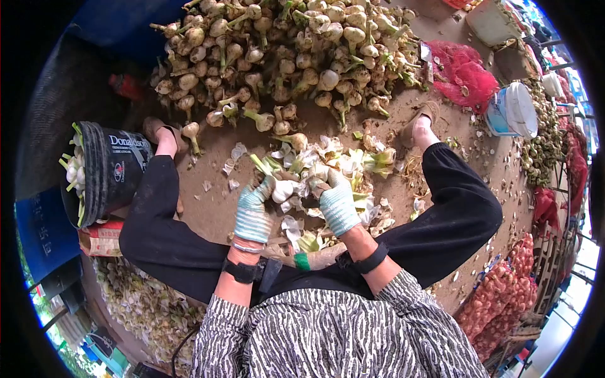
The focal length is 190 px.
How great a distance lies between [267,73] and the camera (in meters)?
0.482

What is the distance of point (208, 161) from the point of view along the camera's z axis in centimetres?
57.7

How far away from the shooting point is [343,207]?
302 millimetres

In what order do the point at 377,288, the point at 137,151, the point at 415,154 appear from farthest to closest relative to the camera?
the point at 415,154, the point at 137,151, the point at 377,288

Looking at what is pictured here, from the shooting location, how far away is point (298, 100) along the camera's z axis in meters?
0.559

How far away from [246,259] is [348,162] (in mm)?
404

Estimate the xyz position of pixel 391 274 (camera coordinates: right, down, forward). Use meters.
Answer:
(0.137, 0.129, 0.281)

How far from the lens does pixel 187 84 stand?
42.2 cm

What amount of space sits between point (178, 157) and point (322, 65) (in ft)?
1.838

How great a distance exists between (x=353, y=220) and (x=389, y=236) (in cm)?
13.4

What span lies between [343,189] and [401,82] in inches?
21.20

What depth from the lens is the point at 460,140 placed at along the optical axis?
59.9 cm

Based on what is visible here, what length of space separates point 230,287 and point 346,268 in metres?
0.209

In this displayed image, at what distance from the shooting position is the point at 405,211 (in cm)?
64.1

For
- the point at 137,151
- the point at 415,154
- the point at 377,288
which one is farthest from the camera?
the point at 415,154

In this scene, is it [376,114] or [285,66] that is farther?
[376,114]

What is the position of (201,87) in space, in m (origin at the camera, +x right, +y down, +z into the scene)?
(-0.340, -0.349, 0.472)

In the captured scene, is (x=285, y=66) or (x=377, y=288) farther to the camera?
(x=285, y=66)

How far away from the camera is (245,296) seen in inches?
11.69

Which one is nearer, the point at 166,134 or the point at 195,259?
the point at 195,259

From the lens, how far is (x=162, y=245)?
0.915 ft

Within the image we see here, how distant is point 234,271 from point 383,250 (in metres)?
0.247

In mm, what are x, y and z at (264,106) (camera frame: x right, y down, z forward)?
(-136, -276, 531)
